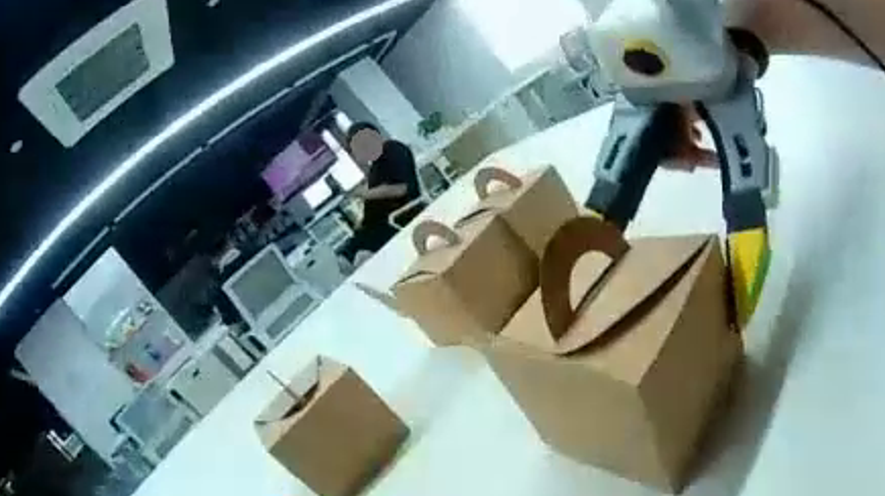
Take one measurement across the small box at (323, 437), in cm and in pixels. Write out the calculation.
Real size ≈ 9.4 cm
Opposite edges: (292, 472), (370, 386)
Size in the image = √((370 - 292)² + (472 - 386)²) = 116 px
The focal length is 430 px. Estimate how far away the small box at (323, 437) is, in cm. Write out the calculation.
Distance from the camera = focal length · real size / size in the image = 430 · 9.4 / 116 = 34.8 cm
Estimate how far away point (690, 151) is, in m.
0.225
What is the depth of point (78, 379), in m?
3.994
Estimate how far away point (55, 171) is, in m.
2.327
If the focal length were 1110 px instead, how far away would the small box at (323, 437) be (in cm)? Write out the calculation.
Distance from the camera = focal length · real size / size in the image = 1110 · 9.4 / 116 = 89.9 cm
